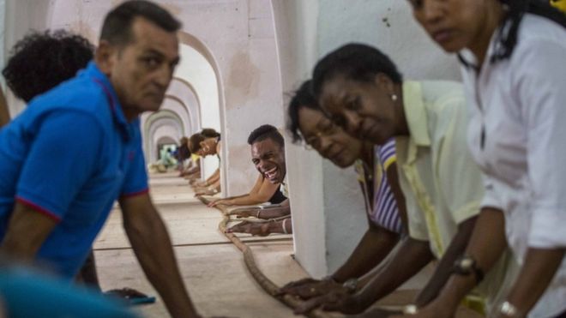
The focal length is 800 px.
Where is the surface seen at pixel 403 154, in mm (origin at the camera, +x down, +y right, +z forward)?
(-14, 389, 2570)

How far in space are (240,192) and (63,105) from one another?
8.64 meters

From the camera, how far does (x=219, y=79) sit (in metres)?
10.9

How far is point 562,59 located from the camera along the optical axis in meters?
1.73

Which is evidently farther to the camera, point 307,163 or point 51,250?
point 307,163

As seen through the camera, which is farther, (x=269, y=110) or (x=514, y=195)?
(x=269, y=110)

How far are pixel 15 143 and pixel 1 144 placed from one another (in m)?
0.08

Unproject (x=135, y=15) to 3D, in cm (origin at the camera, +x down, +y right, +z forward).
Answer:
(-41, -42, 226)

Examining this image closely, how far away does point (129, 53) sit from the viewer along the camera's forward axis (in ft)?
7.36

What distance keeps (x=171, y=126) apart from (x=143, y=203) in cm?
3645

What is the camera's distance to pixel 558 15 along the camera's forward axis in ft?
6.66

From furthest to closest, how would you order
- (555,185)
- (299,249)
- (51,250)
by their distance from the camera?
(299,249)
(51,250)
(555,185)

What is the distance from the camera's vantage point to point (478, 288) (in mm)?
2414

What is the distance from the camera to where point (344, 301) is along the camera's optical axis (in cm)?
298

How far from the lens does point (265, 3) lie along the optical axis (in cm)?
1049

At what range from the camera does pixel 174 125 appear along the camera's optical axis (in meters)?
37.8

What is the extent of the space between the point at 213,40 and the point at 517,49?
9118 mm

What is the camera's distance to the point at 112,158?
7.24ft

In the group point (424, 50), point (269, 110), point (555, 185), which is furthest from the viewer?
point (269, 110)

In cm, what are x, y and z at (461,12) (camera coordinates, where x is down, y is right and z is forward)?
(-35, 43, 189)

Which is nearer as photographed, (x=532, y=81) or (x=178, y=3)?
(x=532, y=81)

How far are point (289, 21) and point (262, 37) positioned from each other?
6.02m

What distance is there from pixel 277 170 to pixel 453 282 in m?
5.04
